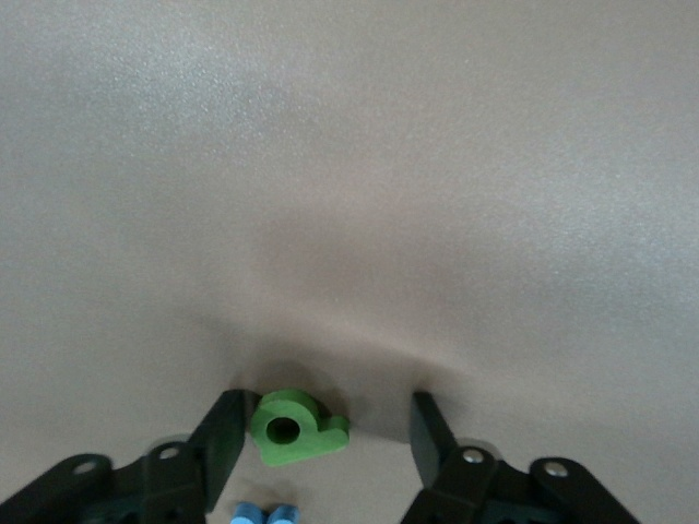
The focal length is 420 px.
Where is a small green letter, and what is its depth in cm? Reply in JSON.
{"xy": [289, 429], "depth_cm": 15.3}
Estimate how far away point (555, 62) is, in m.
0.12
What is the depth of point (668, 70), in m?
0.12
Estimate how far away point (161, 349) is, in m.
0.15
